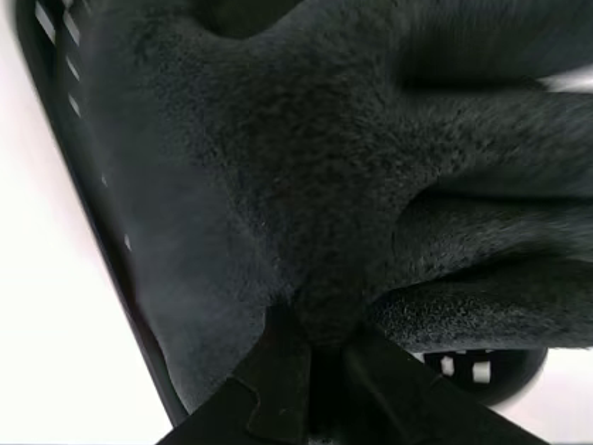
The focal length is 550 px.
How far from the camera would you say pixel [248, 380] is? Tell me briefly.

Its depth is about 0.070 m.

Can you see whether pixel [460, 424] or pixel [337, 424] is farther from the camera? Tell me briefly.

I'd go with pixel [337, 424].

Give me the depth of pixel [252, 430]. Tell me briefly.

Approximately 0.058 m.

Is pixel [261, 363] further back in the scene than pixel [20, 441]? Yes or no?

No

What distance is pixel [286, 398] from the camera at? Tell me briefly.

Depth: 0.066 m.

